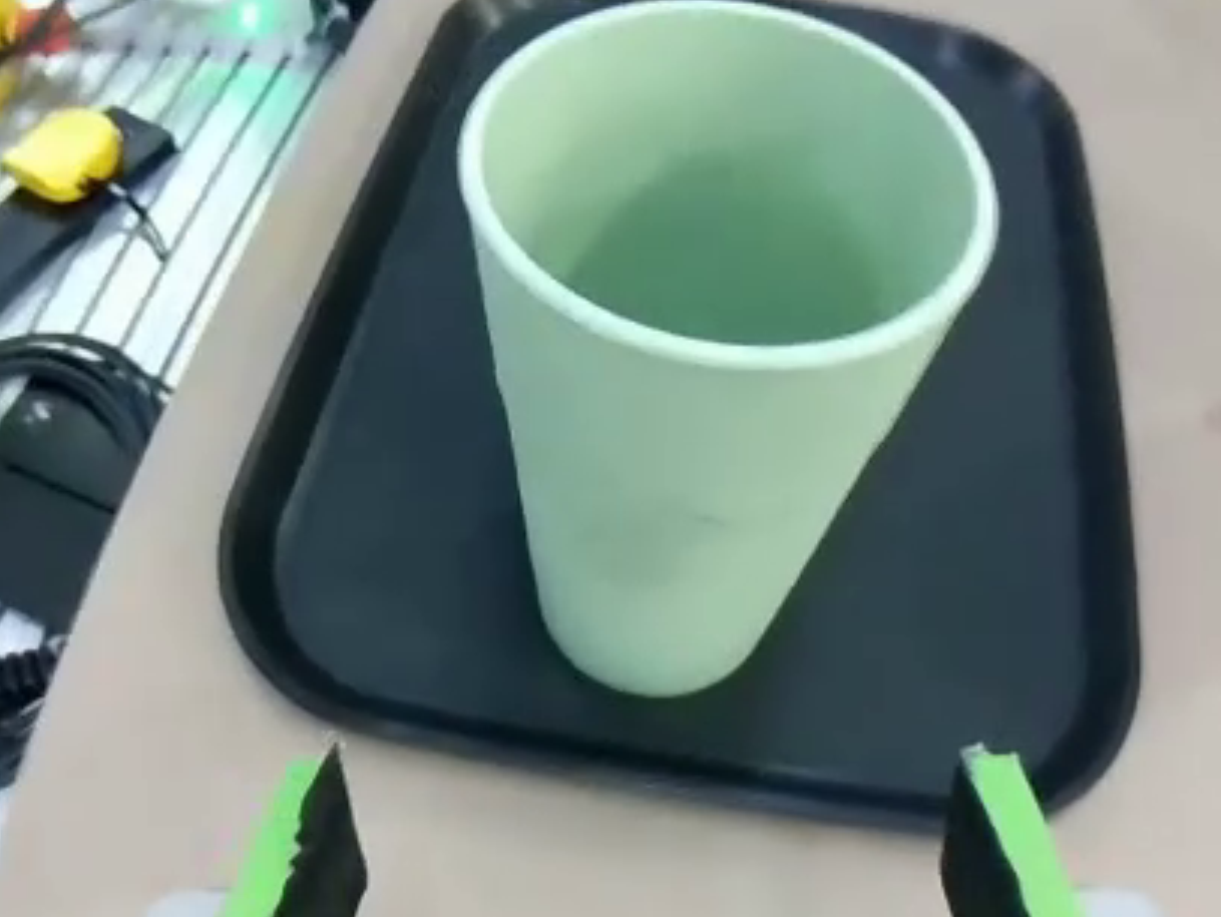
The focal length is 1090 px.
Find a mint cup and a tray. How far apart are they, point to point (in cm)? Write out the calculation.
Mint cup: pixel (732, 214), depth ≈ 22.8 cm
Tray: pixel (960, 614), depth ≈ 30.3 cm
Difference across the image ≈ 12.2 cm
Depth difference = 30.3 - 22.8 = 7.5 cm
Distance = √(difference across the image² + depth difference²) = √(12.2² + 7.5²) = 14.3 cm
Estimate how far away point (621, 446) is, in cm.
17.3
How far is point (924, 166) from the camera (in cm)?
18.5
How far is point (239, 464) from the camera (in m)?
0.32
